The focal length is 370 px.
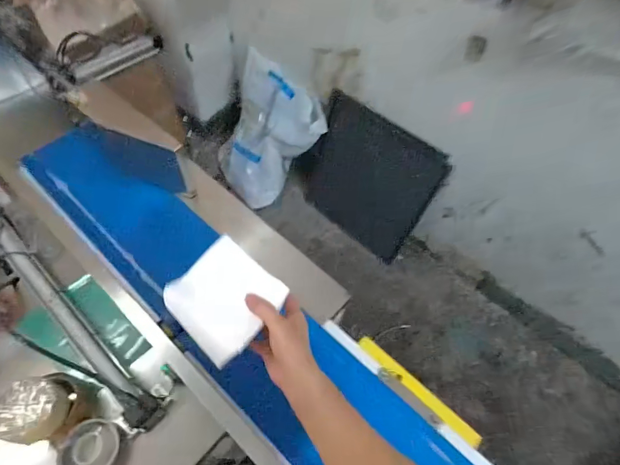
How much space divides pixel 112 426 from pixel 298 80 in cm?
130.7

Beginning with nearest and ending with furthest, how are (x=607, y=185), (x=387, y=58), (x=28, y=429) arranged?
(x=28, y=429)
(x=607, y=185)
(x=387, y=58)

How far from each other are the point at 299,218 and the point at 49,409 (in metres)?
1.28

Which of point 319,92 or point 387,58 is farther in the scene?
point 319,92

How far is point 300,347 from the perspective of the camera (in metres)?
0.47

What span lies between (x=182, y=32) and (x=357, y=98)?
30.84 inches

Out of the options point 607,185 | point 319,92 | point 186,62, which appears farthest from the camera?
point 186,62

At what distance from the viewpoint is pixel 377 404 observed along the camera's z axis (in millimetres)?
653

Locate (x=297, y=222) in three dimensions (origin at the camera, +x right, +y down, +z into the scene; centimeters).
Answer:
(-5.7, -4.9, 171.3)

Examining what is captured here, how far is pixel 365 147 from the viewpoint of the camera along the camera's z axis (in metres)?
1.50

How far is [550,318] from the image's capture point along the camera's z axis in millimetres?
1448

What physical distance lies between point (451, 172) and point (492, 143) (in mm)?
176

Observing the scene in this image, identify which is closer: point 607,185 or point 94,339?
point 94,339

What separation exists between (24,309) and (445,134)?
129.6cm

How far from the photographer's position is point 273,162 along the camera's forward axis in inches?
63.65

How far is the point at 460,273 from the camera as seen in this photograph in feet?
4.81

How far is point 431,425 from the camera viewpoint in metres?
0.62

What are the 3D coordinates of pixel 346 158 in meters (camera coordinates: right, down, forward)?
(0.157, -0.315, 1.558)

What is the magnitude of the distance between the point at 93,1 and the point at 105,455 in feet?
5.56

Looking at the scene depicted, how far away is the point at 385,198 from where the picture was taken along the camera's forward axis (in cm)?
153.3

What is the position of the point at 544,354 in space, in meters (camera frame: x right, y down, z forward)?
(0.947, 0.494, 1.481)

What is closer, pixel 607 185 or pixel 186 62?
pixel 607 185

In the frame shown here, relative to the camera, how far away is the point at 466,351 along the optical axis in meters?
1.50
